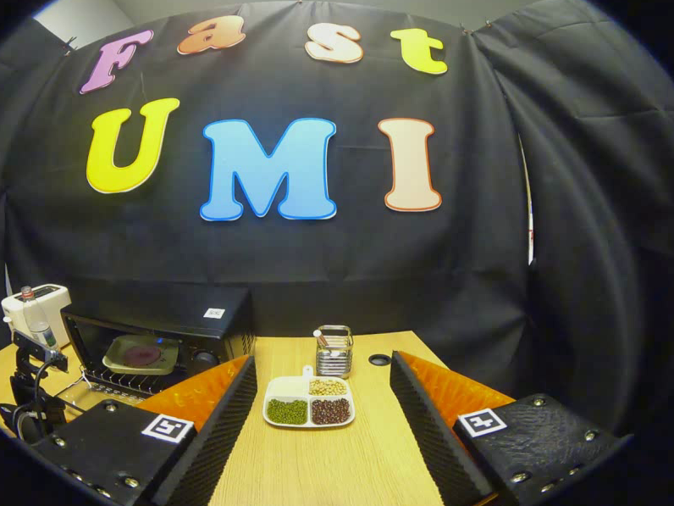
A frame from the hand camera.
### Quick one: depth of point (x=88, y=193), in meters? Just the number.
0.538

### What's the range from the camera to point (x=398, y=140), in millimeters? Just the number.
668

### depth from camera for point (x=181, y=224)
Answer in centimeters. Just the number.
61.3

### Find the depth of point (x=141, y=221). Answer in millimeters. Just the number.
592

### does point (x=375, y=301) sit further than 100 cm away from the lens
no

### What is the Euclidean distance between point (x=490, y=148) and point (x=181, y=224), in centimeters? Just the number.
93.2

